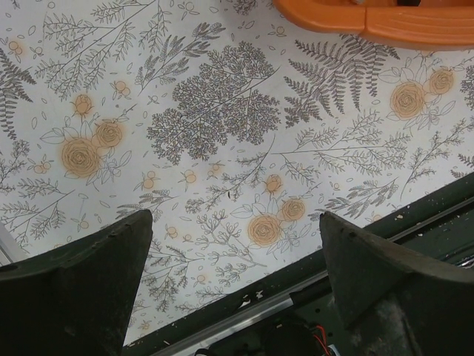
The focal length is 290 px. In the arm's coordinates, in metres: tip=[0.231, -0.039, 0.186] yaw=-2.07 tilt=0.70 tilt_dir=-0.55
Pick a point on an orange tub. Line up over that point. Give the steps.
Orange tub: at (437, 25)
Spot straight below the gripper: (228, 171)
Error right in the picture ~ 0.142 m
Error up in the picture ~ 0.118 m
Picture right, in the arm's axes = (cos(yaw), sin(yaw)) = (cos(-2.07), sin(-2.07)) = (-0.479, -0.878)
Picture up, in the arm's axes = (-sin(yaw), cos(yaw)) = (0.878, -0.479)
Move = error right * picture right + error up * picture up = 0.142 * (-0.479, -0.878) + 0.118 * (0.878, -0.479) = (0.036, -0.181) m
New position = tip + move = (0.231, -0.039) + (0.036, -0.181) = (0.267, -0.220) m
Length of the move = sqrt(0.036**2 + (-0.181)**2) = 0.185 m
Lined up already (within 0.02 m)? 0.185 >= 0.02, so no
